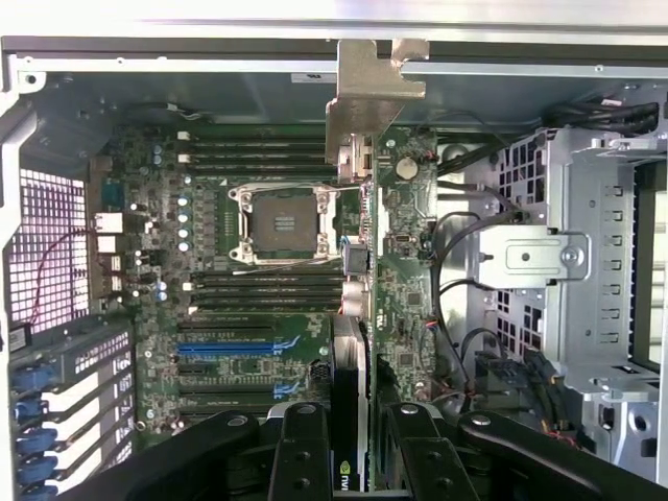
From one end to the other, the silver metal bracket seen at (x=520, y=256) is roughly 8.6 centimeters.
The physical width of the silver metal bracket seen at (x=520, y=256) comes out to 4.7 centimeters.
